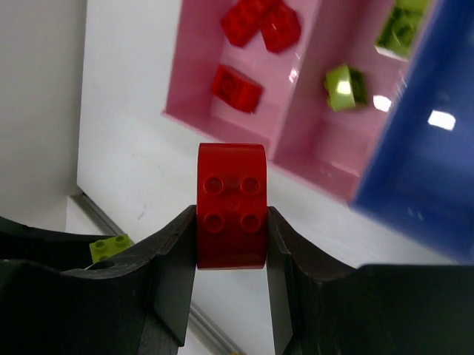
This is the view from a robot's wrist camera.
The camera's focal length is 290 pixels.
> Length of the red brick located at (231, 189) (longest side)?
5.8 cm
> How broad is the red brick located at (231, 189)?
3.2 cm
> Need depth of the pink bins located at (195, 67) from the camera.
32.8 cm
